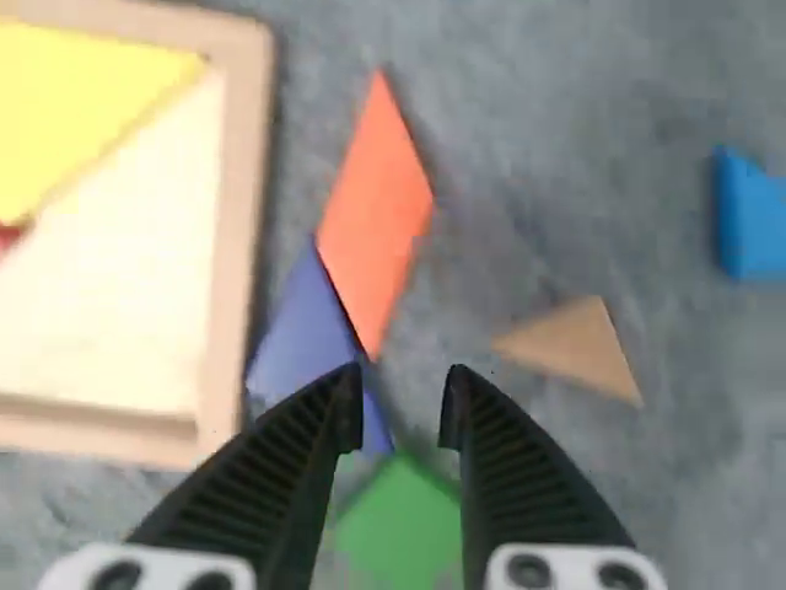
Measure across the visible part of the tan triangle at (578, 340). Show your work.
Actual size: about 2.5 cm
Edge pixels: (566, 376), (595, 296)
Apparent size = sqrt((595 - 566)^2 + (376 - 296)^2) = 85 px
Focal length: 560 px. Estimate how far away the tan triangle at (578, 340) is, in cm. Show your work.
Depth = focal length * actual size / apparent size = 560 * 2.5 / 85 = 16.5 cm
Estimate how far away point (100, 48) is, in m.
0.14
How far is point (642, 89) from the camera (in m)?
0.15
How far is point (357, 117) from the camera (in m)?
0.15
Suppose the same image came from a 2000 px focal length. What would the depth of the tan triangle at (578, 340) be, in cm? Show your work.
Depth = focal length * actual size / apparent size = 2000 * 2.5 / 85 = 58.8 cm
